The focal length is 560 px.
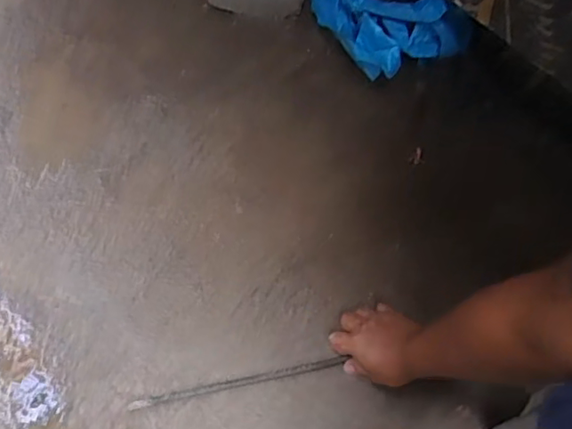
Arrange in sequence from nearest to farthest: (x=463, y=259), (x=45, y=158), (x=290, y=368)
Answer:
(x=290, y=368)
(x=463, y=259)
(x=45, y=158)

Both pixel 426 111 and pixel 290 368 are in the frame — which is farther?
pixel 426 111

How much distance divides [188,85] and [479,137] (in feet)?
1.736

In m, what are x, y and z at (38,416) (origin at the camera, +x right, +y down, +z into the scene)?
(-0.335, 0.275, 0.737)

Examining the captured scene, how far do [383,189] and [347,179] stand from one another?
0.065 meters

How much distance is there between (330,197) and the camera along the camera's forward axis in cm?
95.9

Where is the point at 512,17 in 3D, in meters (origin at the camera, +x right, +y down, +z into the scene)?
(0.321, -0.280, 0.830)

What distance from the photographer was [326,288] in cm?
84.5

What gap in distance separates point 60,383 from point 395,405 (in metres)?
0.461

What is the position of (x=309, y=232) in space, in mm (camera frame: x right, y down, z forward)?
(36, 30, 905)

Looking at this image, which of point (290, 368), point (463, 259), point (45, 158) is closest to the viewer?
point (290, 368)

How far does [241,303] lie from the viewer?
827 mm

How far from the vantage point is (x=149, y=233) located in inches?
34.99

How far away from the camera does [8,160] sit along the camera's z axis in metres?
0.958

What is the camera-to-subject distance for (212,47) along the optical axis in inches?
43.85

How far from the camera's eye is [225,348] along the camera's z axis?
78.8 cm

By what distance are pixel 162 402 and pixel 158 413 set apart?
1.5 centimetres

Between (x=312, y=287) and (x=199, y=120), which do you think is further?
(x=199, y=120)

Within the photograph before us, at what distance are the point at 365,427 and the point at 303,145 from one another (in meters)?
0.494

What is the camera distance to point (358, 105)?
105.8 centimetres

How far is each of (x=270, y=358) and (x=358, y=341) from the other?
135 mm

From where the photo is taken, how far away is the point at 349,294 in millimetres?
846
